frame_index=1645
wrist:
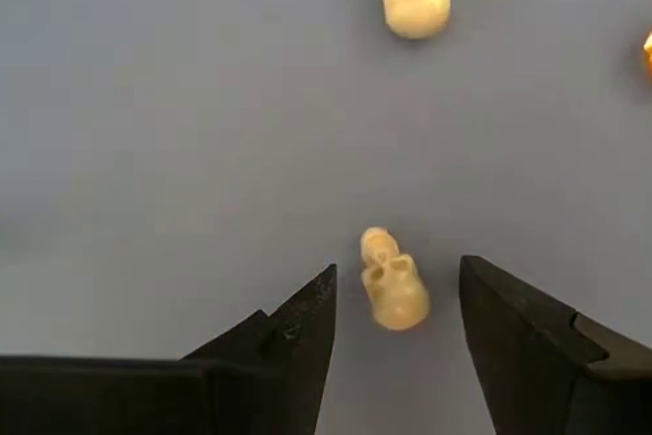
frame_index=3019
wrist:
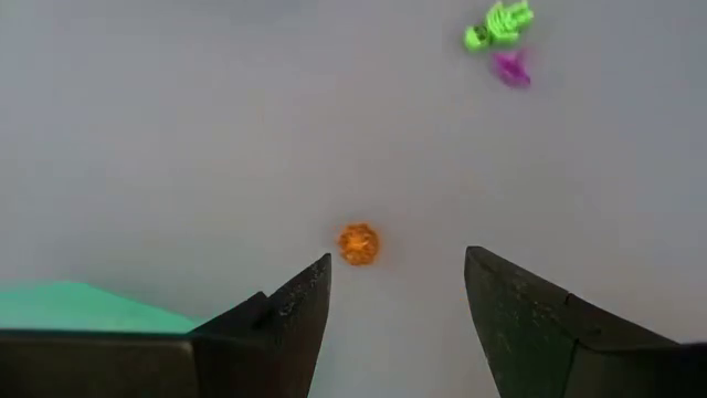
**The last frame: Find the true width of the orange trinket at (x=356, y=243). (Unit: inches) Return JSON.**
{"result_in": 0.9}

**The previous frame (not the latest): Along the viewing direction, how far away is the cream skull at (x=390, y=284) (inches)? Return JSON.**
{"result_in": 3.9}

